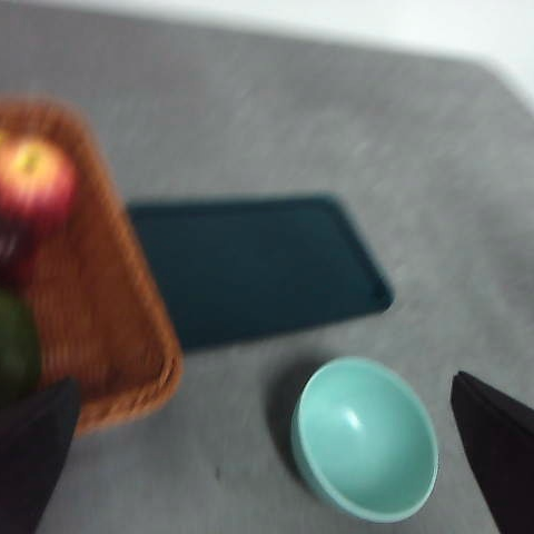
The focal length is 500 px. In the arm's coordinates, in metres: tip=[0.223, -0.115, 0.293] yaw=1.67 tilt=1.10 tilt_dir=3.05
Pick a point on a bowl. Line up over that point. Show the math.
Bowl: pixel (365, 439)
Going straight down, the gripper lands: below the image
Offset right in the image ≈ 0.181 m
Offset up in the image ≈ 0.109 m
Image right, in the arm's axes = (cos(yaw), sin(yaw)) = (cos(1.67), sin(1.67)) = (-0.099, 0.995)
Image up, in the arm's axes = (-sin(yaw), cos(yaw)) = (-0.995, -0.099)
Move = offset right × image right + offset up × image up = 0.181 × (-0.099, 0.995) + 0.109 × (-0.995, -0.099) = (-0.126, 0.169) m
New position = tip + move = (0.223, -0.115) + (-0.126, 0.169) = (0.097, 0.054) m
Distance to move = √((-0.126)² + 0.169²) = 0.211 m
Lined up before moving (within 0.02 m)? 0.211 ≥ 0.02, so no
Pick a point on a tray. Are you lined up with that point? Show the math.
Tray: pixel (254, 268)
Going straight down, the gripper lands: below the image
Offset right in the image ≈ 0.080 m
Offset up in the image ≈ 0.265 m
Image right, in the arm's axes = (cos(yaw), sin(yaw)) = (cos(1.67), sin(1.67)) = (-0.099, 0.995)
Image up, in the arm's axes = (-sin(yaw), cos(yaw)) = (-0.995, -0.099)
Move = offset right × image right + offset up × image up = 0.080 × (-0.099, 0.995) + 0.265 × (-0.995, -0.099) = (-0.272, 0.053) m
New position = tip + move = (0.223, -0.115) + (-0.272, 0.053) = (-0.049, -0.062) m
Distance to move = √((-0.272)² + 0.053²) = 0.277 m
Lined up (within 0.02 m)? 0.277 ≥ 0.02, so no
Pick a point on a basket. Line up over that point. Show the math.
Basket: pixel (138, 335)
Going straight down, the gripper lands: below the image
Offset right in the image ≈ -0.020 m
Offset up in the image ≈ 0.145 m
Image right, in the arm's axes = (cos(yaw), sin(yaw)) = (cos(1.67), sin(1.67)) = (-0.099, 0.995)
Image up, in the arm's axes = (-sin(yaw), cos(yaw)) = (-0.995, -0.099)
Move = offset right × image right + offset up × image up = -0.020 × (-0.099, 0.995) + 0.145 × (-0.995, -0.099) = (-0.142, -0.034) m
New position = tip + move = (0.223, -0.115) + (-0.142, -0.034) = (0.081, -0.149) m
Distance to move = √((-0.142)² + (-0.034)²) = 0.146 m
Lined up before moving (within 0.02 m)? 0.146 ≥ 0.02, so no
